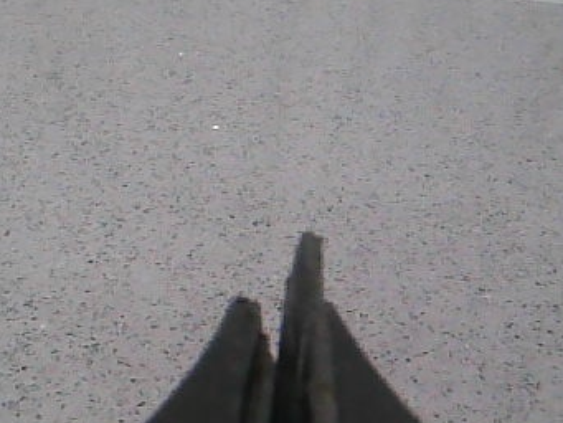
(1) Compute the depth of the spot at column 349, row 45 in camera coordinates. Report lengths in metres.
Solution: 0.627
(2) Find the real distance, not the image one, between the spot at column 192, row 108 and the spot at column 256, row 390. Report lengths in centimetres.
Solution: 44.1
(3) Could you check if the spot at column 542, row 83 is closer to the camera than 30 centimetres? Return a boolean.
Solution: false
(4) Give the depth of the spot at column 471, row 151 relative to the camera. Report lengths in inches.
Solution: 20.2
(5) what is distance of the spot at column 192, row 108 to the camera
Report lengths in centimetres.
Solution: 53.1
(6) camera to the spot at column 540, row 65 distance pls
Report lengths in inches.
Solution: 24.6
